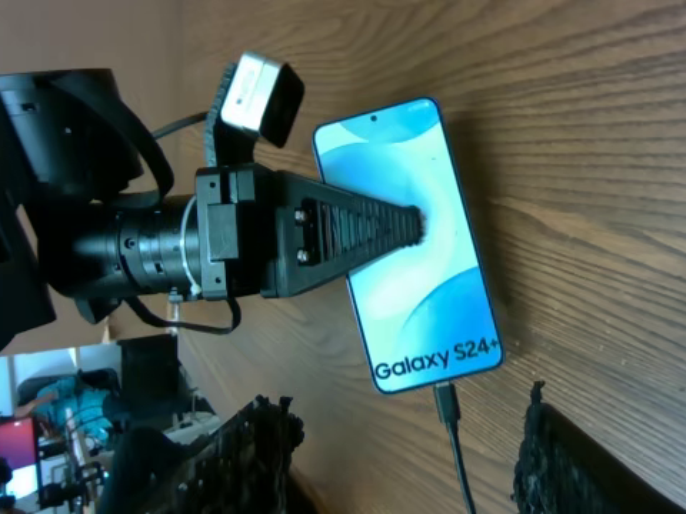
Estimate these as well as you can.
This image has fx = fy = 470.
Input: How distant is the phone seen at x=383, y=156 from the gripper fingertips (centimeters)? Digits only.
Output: 19
